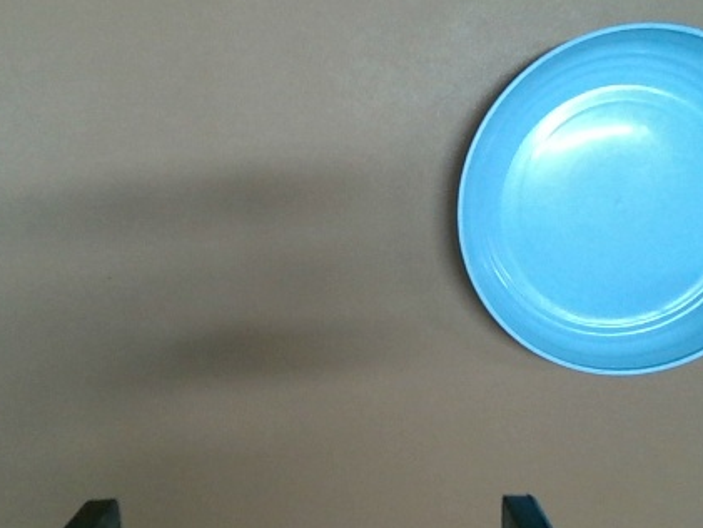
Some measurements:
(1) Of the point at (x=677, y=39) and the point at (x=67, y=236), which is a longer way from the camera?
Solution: the point at (x=67, y=236)
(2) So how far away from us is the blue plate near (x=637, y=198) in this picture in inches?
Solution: approximately 14.8 in
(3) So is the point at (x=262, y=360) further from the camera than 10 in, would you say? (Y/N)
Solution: Y
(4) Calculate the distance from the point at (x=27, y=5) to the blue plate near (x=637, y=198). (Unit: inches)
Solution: approximately 14.5 in
